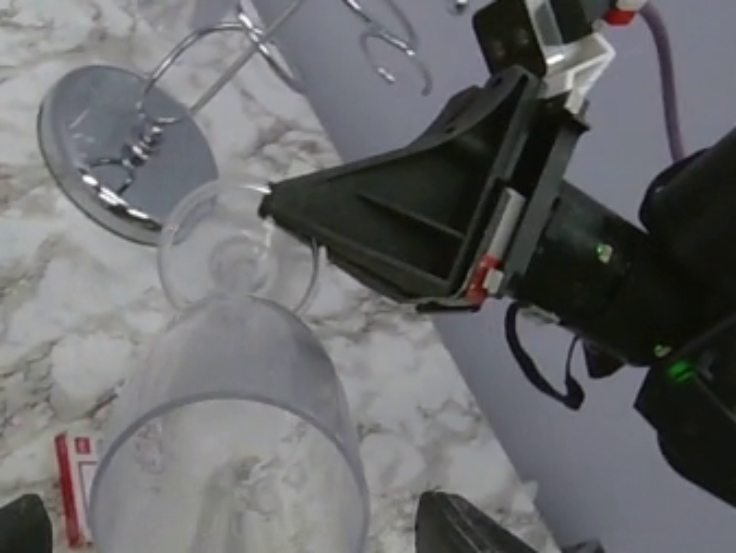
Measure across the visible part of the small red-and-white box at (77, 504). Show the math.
Actual size ≈ 6.7 cm
Opposite edges: (77, 433), (77, 547)
Apparent size = 547 − 433 = 114 px
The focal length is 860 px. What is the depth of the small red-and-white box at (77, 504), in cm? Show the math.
Distance = focal length × actual size / apparent size = 860 × 6.7 / 114 = 50.5 cm
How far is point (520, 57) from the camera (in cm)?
38.5
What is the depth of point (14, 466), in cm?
49.1
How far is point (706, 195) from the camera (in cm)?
33.8
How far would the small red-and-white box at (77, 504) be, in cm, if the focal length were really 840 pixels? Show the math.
Distance = focal length × actual size / apparent size = 840 × 6.7 / 114 = 49.4 cm
